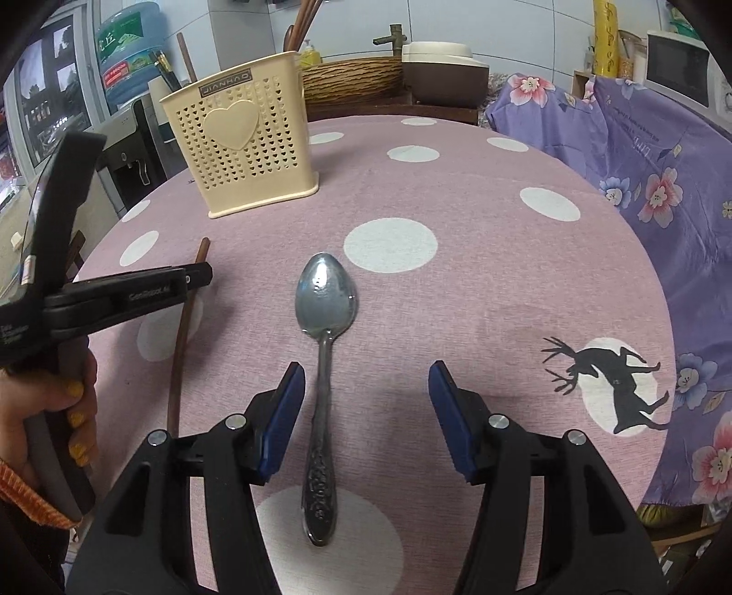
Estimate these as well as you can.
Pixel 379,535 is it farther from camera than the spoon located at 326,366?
No.
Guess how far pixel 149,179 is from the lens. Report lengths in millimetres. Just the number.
691
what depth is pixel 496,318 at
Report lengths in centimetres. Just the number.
15.5
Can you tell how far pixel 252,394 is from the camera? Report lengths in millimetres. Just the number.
137
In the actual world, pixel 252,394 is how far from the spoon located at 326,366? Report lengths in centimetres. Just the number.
4.4
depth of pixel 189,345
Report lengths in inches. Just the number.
6.4
